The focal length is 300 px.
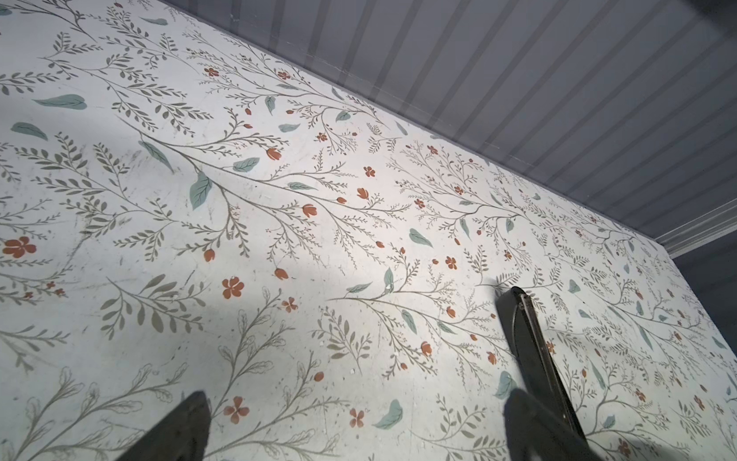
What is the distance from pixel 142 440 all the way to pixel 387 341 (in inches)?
8.19

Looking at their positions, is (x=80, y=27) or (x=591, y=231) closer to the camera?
(x=80, y=27)

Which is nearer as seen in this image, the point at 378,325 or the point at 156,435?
the point at 156,435

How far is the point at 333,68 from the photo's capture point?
479 mm

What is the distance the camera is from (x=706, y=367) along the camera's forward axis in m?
0.48

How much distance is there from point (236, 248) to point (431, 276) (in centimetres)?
19.7

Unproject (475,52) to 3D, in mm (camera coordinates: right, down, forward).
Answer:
(158, -247, 455)

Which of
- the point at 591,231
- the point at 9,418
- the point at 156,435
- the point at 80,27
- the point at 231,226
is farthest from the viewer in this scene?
the point at 591,231

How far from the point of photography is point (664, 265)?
62.6 cm

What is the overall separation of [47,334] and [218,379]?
0.10 m

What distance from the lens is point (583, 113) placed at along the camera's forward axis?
519 mm

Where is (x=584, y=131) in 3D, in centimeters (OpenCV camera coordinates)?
(37.7, -16.1, 54.2)

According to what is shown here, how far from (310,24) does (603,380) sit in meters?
0.58

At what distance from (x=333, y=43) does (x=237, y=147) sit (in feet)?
0.83

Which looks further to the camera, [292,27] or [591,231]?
[591,231]

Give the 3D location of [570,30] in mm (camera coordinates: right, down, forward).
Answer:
(280, -259, 431)

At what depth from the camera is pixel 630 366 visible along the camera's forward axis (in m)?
0.40

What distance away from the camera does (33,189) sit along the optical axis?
200 mm

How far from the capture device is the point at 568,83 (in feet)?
1.59

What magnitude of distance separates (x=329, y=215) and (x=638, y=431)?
405 mm

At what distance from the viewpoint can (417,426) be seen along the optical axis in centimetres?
23.1

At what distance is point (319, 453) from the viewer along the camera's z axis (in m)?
0.19

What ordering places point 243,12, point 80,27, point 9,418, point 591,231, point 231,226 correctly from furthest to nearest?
point 591,231 → point 243,12 → point 80,27 → point 231,226 → point 9,418
